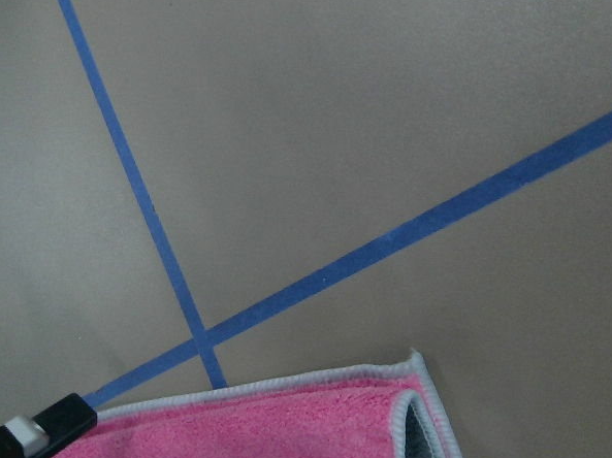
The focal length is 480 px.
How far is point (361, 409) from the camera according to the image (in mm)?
222

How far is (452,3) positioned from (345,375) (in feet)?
0.587

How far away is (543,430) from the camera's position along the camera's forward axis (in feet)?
0.645

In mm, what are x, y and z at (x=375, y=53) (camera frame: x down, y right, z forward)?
(-84, 33, 227)

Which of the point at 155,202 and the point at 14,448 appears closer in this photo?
the point at 14,448

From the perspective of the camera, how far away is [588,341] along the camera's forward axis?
0.622 feet

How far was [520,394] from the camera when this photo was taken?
0.200 metres

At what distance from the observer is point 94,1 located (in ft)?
1.021

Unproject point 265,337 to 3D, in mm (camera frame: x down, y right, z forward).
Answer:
(58, -21, 253)

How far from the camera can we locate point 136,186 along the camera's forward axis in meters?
0.294

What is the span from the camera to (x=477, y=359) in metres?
0.208

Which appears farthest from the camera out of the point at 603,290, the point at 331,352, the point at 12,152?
the point at 12,152

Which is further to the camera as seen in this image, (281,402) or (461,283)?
(281,402)

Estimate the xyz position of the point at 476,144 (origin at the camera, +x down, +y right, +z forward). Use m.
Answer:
(-0.036, 0.074, 0.207)

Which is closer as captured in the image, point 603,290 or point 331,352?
point 603,290

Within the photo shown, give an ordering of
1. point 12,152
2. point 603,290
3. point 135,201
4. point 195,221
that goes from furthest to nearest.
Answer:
1. point 12,152
2. point 135,201
3. point 195,221
4. point 603,290

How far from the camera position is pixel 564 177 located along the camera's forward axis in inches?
7.60

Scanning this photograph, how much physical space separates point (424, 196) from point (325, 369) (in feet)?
0.319

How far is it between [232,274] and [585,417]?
0.571ft

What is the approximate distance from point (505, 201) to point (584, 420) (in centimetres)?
9.2

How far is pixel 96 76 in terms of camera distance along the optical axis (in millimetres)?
310

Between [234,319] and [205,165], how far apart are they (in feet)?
0.290

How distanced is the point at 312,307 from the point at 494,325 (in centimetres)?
8.5
